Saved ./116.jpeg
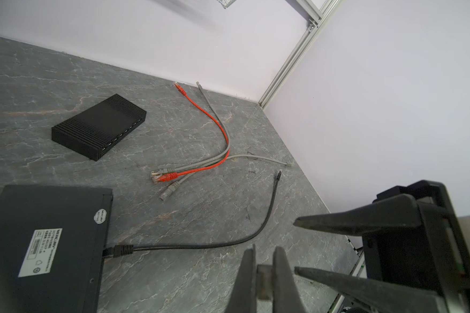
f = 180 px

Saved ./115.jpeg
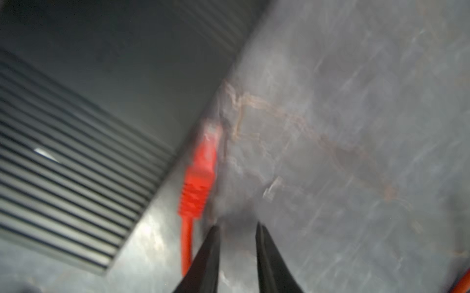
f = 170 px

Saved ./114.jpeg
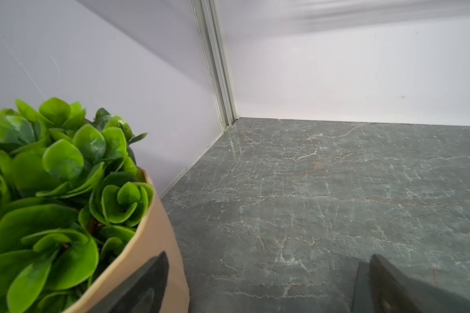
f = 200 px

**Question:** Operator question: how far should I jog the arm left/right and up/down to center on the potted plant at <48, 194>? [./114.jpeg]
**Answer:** 102 millimetres left and 27 millimetres up

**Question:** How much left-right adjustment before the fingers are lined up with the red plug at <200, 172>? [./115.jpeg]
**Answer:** 18 millimetres left

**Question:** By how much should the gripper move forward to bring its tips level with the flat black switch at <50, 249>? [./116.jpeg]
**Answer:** 81 millimetres

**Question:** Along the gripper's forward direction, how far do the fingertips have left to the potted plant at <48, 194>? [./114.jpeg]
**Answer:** 19 millimetres

